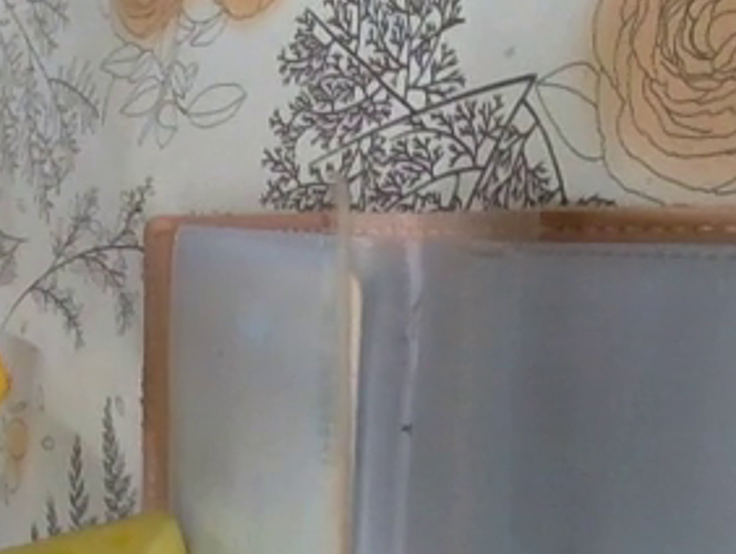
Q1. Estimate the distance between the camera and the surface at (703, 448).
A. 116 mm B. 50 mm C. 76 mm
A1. A.

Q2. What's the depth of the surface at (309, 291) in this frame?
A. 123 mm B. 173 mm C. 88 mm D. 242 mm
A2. B.

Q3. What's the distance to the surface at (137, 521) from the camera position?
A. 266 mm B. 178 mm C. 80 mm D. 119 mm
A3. B.

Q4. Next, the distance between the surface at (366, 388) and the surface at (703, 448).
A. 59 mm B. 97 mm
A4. A.

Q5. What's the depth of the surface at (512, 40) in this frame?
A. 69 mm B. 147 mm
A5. B.

